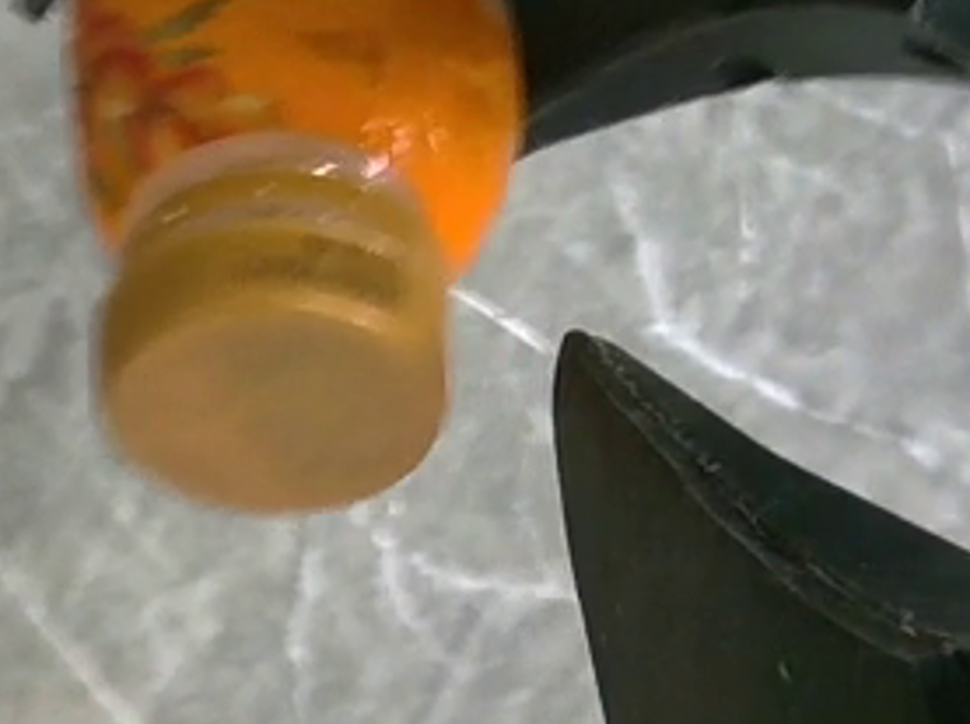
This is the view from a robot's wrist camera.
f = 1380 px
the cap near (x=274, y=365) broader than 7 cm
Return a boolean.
False
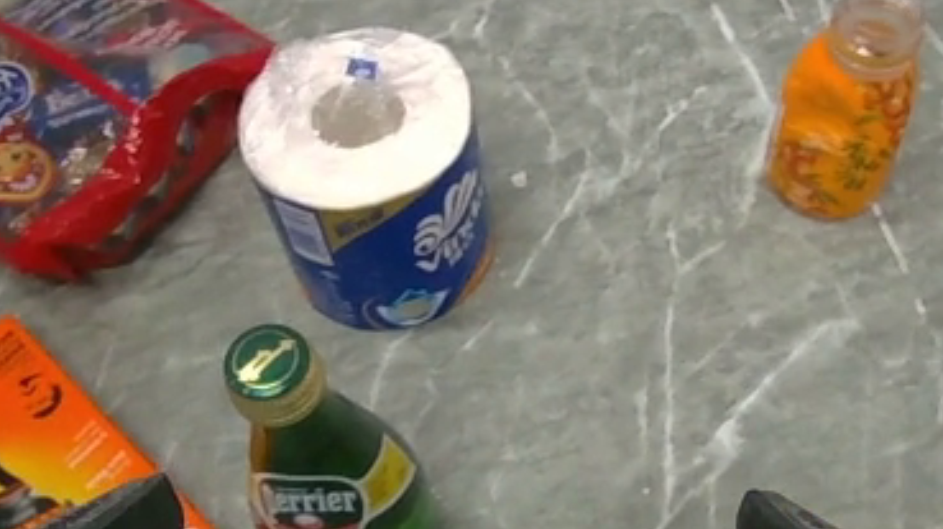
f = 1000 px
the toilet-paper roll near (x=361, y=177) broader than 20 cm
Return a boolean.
False
